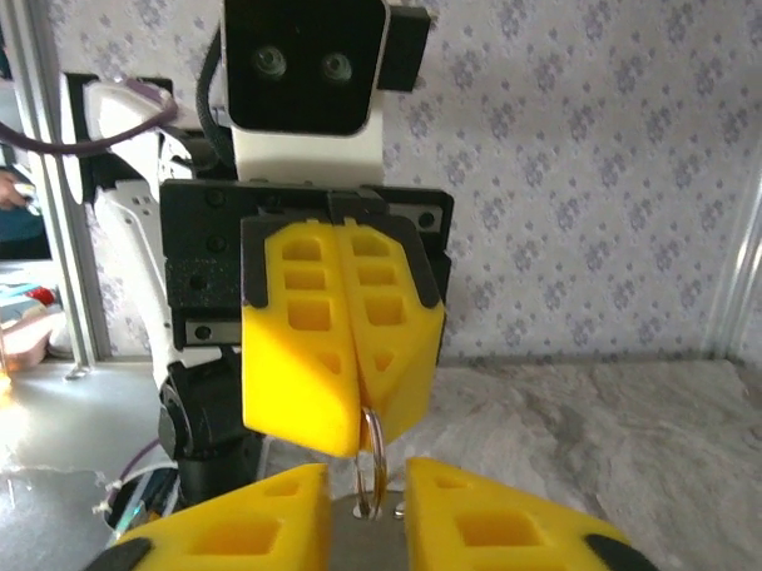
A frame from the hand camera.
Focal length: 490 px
Question: In the wrist-mounted camera's picture, how far above or below the tool's aim does the key at [367, 556] appear? Use a full sentence.
Answer: In the gripper's frame, the key at [367, 556] sits relative to its pointing line, up or down, at 30.2 cm down.

Question: How far forward is the key at [367, 556], measured from the fingertips along where the gripper points? Use a full sentence.
Answer: For the fingertips to be even with the key at [367, 556], the arm must advance 21.2 cm.

